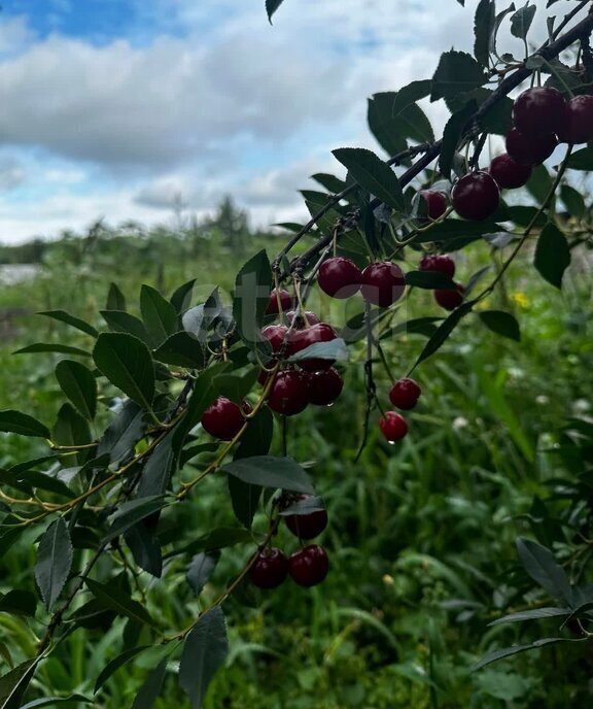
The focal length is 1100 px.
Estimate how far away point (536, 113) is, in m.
0.44
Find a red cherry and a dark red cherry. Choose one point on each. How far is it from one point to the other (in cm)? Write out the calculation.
Red cherry: at (539, 111), depth ≈ 43.8 cm
Dark red cherry: at (529, 146), depth ≈ 45.2 cm
Gap in the image plane ≈ 1.1 cm
Depth gap = 45.2 - 43.8 = 1.4 cm
Straight-line distance = √(gap in the image plane² + depth gap²) = √(1.1² + 1.4²) = 1.8 cm
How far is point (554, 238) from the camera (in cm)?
54.8
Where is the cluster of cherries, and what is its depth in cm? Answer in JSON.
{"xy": [299, 560], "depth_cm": 50.6}
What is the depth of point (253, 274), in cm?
42.5
